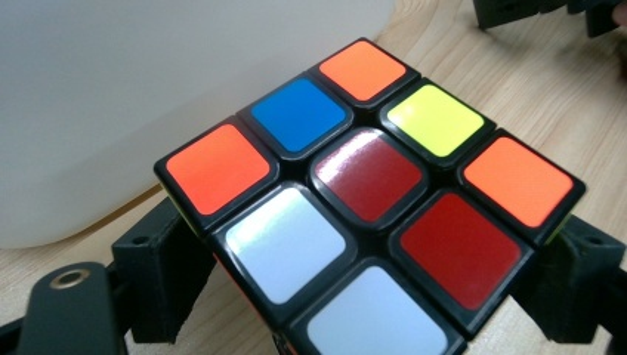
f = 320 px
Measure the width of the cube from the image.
Maybe 1.5cm.
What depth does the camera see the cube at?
Looks like 5.0cm.
